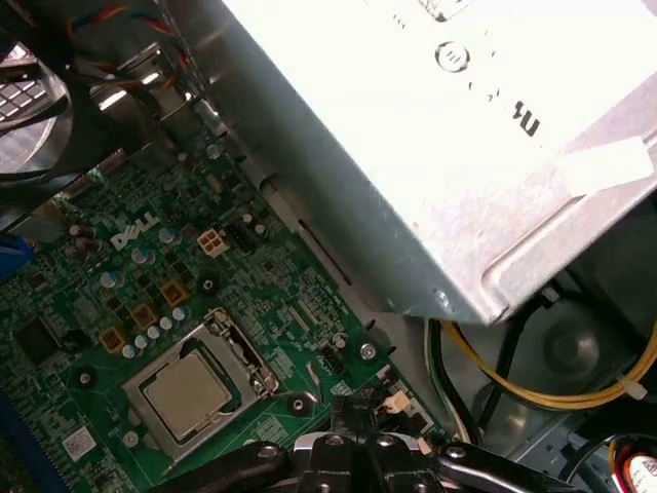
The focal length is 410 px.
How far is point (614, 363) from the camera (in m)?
0.22
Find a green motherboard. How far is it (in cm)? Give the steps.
Pixel: (171, 241)
Endpoints: (45, 452), (317, 262)
Size in pixels = √((317 - 45)² + (452 - 262)²) = 332 px
Real size ≈ 16.2 cm
Distance from the camera = focal length × real size / size in pixels = 410 × 16.2 / 332 = 20.0 cm
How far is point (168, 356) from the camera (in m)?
0.20
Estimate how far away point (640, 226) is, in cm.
16.2
